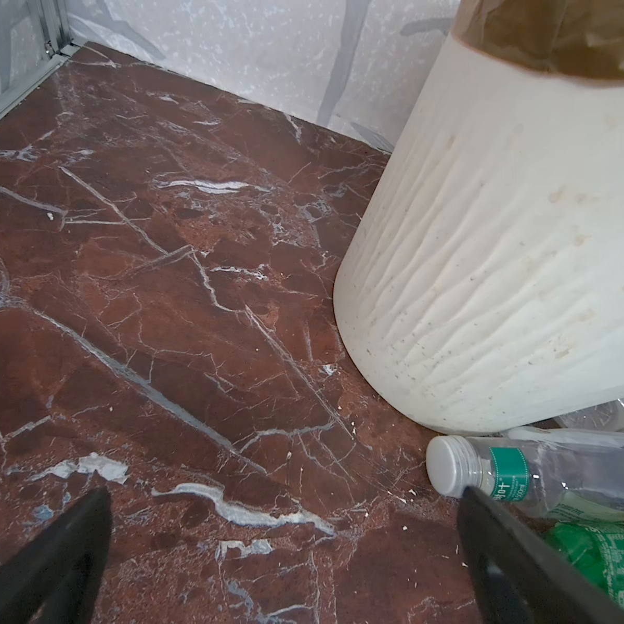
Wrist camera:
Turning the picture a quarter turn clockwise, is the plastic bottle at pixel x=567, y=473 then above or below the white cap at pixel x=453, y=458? below
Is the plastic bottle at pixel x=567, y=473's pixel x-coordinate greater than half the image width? yes
